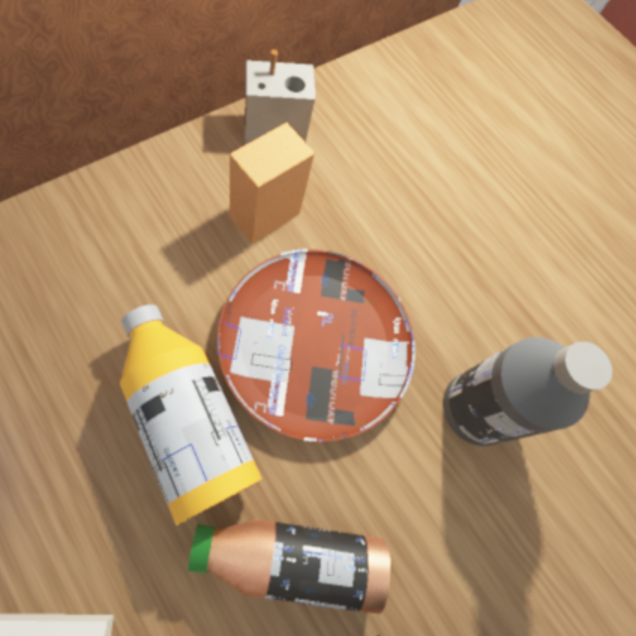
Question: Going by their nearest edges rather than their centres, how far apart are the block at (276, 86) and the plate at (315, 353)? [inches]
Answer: 5.0 inches

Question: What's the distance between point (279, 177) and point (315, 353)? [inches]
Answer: 6.1 inches

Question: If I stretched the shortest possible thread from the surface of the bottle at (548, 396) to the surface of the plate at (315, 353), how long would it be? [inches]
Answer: 1.4 inches

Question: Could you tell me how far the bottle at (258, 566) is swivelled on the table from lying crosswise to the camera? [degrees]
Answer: 7 deg

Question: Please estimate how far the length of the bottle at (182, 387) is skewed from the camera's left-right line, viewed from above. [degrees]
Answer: 62 deg

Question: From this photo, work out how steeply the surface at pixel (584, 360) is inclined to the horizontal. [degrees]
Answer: 0 deg

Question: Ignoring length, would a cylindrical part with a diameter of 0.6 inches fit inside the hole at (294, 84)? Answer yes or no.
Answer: yes

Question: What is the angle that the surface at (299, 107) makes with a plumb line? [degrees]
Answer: 0 deg

